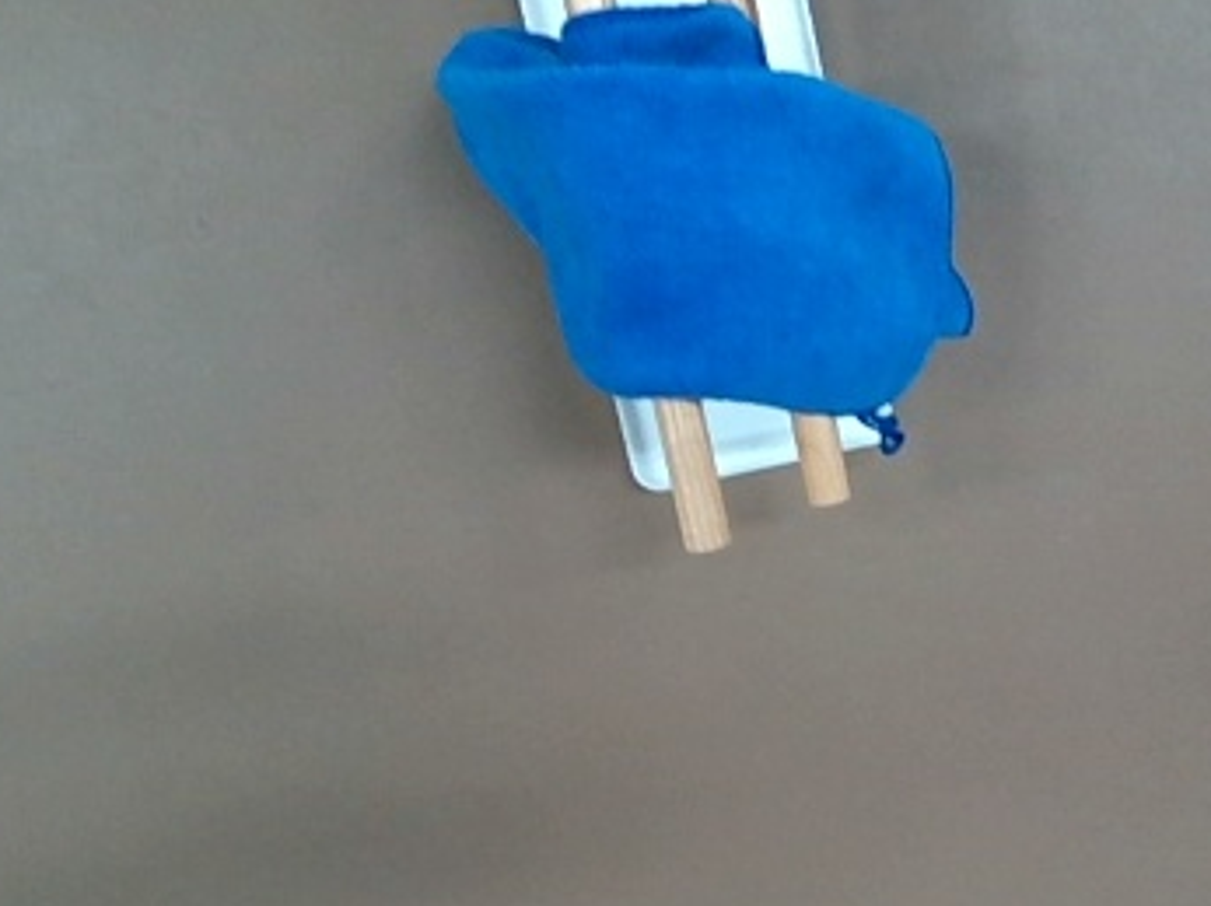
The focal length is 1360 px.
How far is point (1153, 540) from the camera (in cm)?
56.0
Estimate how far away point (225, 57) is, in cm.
51.1
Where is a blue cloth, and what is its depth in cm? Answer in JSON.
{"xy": [736, 222], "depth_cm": 39.7}
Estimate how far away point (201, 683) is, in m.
0.556
